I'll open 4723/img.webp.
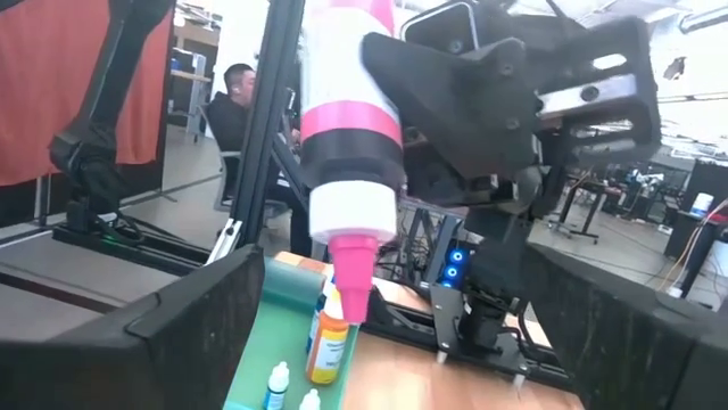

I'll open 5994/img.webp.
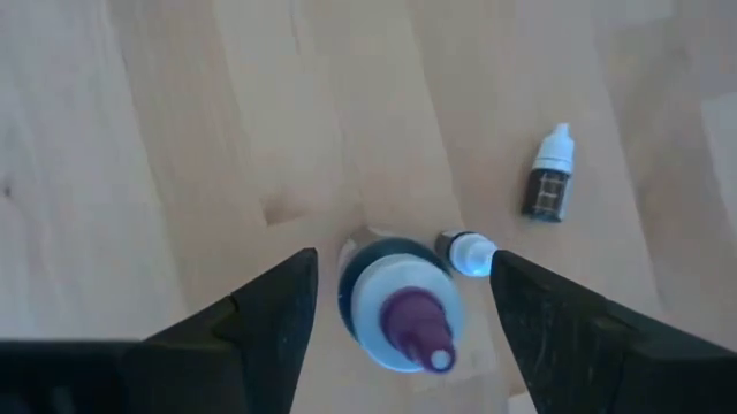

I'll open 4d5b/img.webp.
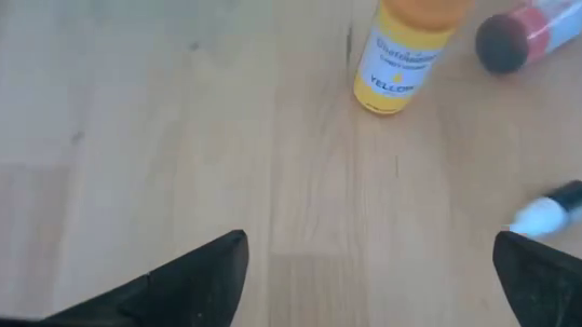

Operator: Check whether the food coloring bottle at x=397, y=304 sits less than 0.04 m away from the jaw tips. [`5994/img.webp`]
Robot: yes
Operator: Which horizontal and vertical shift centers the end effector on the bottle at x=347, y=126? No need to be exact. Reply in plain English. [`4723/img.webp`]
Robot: Adjust 0.01 m to the left and 0.04 m up.
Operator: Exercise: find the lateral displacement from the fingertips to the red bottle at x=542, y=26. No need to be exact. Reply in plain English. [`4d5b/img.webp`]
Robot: About 0.10 m to the right.
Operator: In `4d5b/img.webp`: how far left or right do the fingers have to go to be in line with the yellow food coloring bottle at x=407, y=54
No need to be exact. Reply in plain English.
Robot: That's 0.02 m to the right.
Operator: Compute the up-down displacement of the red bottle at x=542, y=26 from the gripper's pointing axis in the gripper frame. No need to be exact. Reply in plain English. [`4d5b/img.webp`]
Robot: I'd say 0.07 m up.
